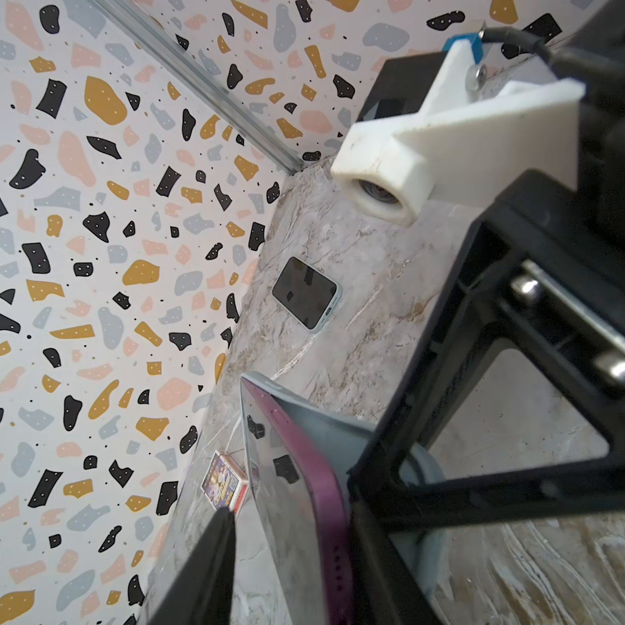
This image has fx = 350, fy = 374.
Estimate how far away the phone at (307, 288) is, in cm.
50.0
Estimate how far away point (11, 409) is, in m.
0.502
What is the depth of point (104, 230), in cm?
56.3
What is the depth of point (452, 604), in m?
0.265
